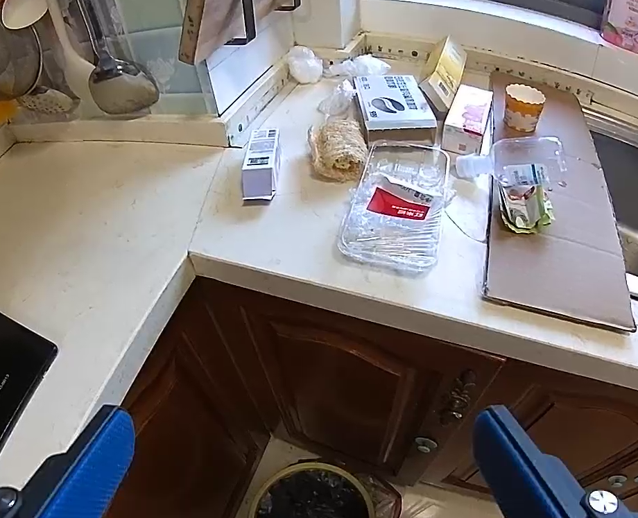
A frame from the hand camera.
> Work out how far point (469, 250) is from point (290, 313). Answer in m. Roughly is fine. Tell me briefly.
Straight line: 0.20 metres.
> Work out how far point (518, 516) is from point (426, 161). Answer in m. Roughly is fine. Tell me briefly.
Straight line: 0.47 metres.
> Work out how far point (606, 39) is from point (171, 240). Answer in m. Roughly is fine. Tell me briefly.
Straight line: 0.81 metres.
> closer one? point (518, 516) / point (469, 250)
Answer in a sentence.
That would be point (518, 516).
